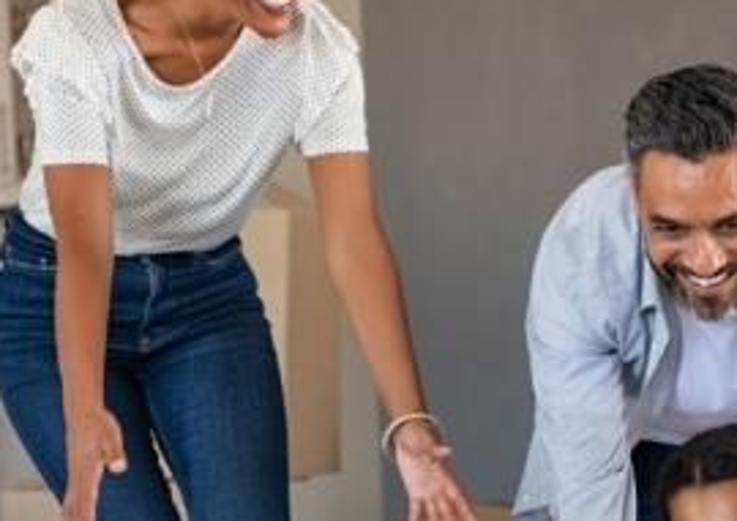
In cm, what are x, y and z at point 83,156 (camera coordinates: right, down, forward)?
(-28, -10, 255)

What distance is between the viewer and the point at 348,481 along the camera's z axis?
23.5 feet

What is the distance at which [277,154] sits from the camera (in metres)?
2.73

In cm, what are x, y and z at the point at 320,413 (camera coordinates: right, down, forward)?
(-8, 26, 441)

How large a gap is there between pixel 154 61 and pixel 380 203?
2.87 m

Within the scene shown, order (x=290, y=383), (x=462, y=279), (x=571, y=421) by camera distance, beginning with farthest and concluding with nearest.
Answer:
1. (x=462, y=279)
2. (x=290, y=383)
3. (x=571, y=421)

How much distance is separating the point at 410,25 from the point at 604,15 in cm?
63

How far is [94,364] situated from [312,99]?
0.41m

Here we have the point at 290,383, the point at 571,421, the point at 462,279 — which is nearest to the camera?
the point at 571,421

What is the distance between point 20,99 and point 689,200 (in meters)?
5.30

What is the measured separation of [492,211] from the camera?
5206mm

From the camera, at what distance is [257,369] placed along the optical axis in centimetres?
276

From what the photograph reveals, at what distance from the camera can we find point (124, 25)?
8.59 ft

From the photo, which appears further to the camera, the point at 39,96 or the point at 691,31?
the point at 691,31

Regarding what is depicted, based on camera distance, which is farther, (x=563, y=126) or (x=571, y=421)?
(x=563, y=126)

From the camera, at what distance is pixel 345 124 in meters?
2.75

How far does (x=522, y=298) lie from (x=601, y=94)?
46cm

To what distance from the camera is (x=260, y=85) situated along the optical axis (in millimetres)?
2681

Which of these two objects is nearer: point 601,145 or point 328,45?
point 328,45

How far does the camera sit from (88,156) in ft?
8.37

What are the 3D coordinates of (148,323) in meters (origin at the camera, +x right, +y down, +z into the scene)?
(-0.23, 0.07, 2.71)

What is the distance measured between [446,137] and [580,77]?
1.45 feet

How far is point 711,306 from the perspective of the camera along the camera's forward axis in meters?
2.35
